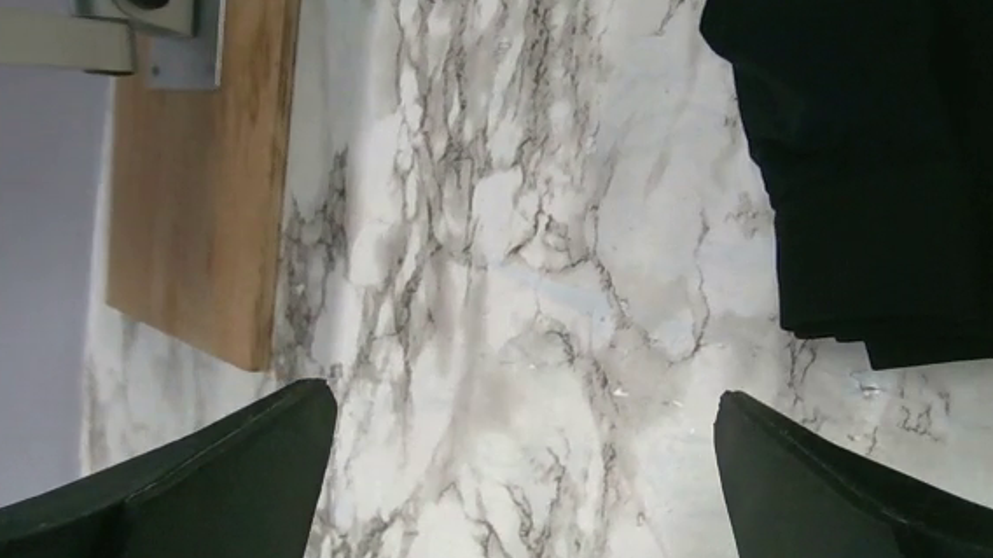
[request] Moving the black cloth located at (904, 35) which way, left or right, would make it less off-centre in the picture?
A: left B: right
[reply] A
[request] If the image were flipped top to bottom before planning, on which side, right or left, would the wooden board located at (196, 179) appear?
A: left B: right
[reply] A
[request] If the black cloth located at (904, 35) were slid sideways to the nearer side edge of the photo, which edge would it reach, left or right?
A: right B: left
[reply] A
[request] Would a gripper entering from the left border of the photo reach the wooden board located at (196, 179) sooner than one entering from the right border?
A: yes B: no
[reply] A
